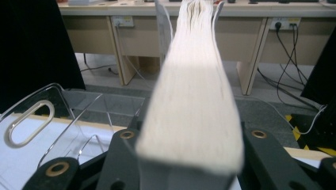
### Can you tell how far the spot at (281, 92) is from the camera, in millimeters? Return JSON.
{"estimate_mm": 1553}

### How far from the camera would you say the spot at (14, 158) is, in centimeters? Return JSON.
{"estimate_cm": 33.5}

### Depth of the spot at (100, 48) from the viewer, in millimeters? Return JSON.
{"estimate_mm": 1567}

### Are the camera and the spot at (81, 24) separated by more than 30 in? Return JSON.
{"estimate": true}

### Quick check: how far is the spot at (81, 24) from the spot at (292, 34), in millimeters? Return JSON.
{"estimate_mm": 1637}

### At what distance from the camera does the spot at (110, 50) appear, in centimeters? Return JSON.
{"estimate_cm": 156.1}

